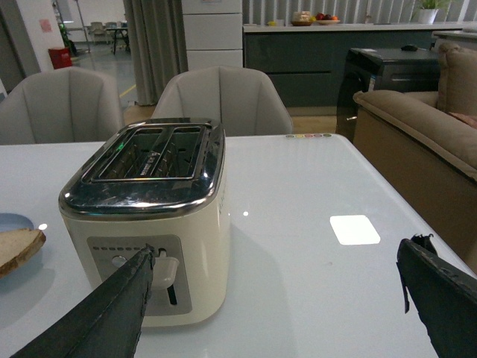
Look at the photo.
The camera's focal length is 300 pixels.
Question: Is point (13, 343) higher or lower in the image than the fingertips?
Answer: lower

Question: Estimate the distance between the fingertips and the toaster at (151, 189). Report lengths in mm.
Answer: 191 mm

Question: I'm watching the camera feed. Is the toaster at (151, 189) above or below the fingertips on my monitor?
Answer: above

